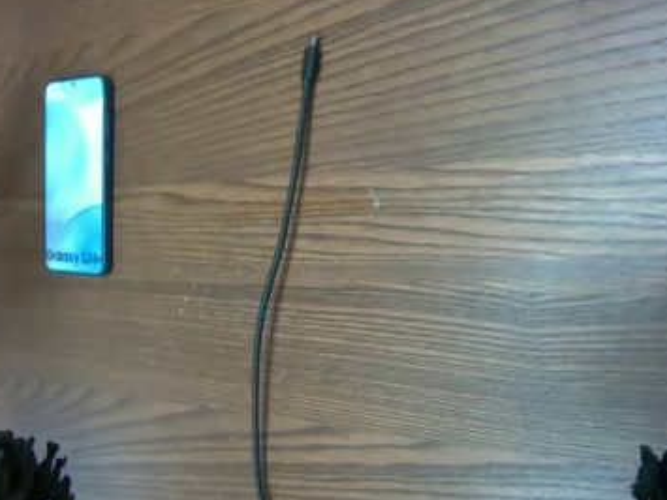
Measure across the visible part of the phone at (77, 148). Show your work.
Real span ~ 15.6 cm
Edge pixels: (77, 78), (77, 273)
Span in the image = 273 - 78 = 195 px
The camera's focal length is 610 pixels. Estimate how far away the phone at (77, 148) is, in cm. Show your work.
Distance from the camera = focal length * real span / span in the image = 610 * 15.6 / 195 = 48.8 cm
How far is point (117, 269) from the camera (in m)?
0.484
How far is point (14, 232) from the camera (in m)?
0.546
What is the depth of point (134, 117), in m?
0.468
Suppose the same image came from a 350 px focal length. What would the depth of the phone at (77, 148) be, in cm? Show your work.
Distance from the camera = focal length * real span / span in the image = 350 * 15.6 / 195 = 28.0 cm
